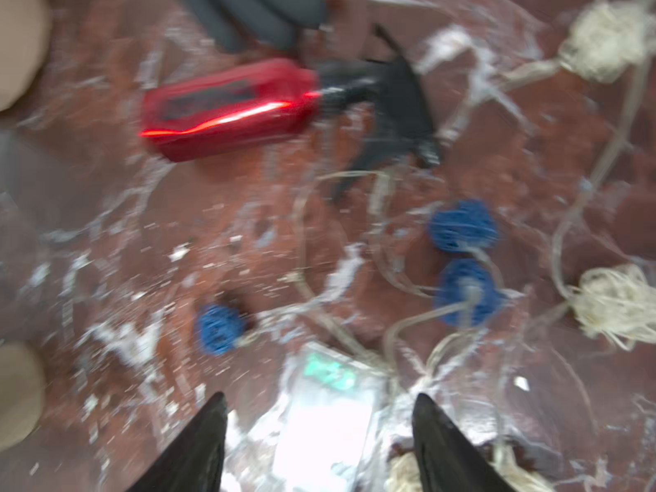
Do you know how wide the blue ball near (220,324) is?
3.1 cm
